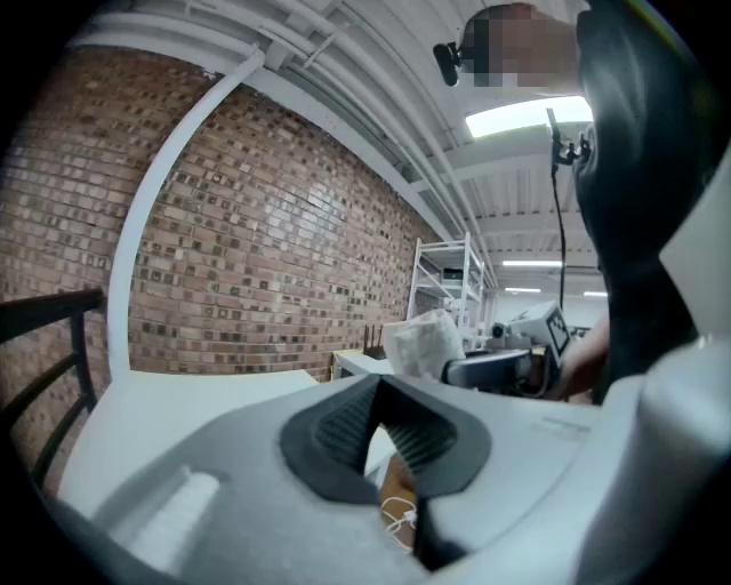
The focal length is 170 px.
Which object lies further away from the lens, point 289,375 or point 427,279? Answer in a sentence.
It's point 427,279.
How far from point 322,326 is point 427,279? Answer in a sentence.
It's about 1.251 metres.
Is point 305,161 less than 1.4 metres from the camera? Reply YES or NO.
YES
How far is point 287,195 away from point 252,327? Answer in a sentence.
It comes to 0.793 metres.
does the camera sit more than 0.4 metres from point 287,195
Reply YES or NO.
YES
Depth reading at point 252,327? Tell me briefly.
0.821 metres or so.
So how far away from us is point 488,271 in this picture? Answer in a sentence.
It's 3.851 metres away.
